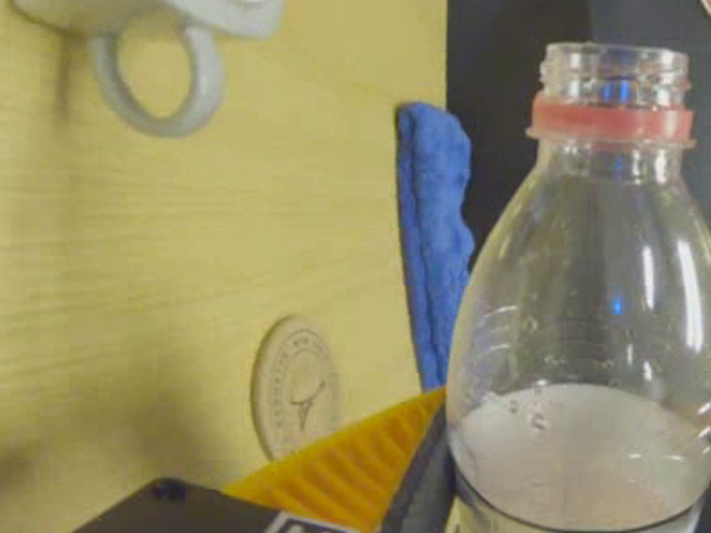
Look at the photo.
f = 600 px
> If I'm looking through this camera, how far away is the spot at column 282, row 226? Use a full sentence.
From the viewpoint of this photo, the spot at column 282, row 226 is 34.7 cm away.
> What's the distance to the coaster at column 299, row 386 from the camera position? Use a full sentence.
The range from the camera to the coaster at column 299, row 386 is 33.3 cm.
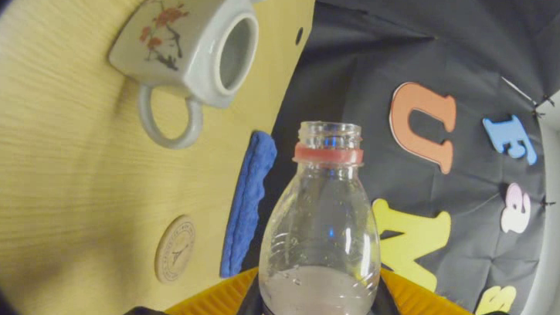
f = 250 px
> If I'm looking through this camera, how far away is the round coaster at column 175, row 249? Use a full sentence.
From the viewpoint of this photo, the round coaster at column 175, row 249 is 27.9 cm away.
> What's the distance to the spot at column 381, row 160 from the camera position? Use a full sentence.
The range from the camera to the spot at column 381, row 160 is 74.4 cm.
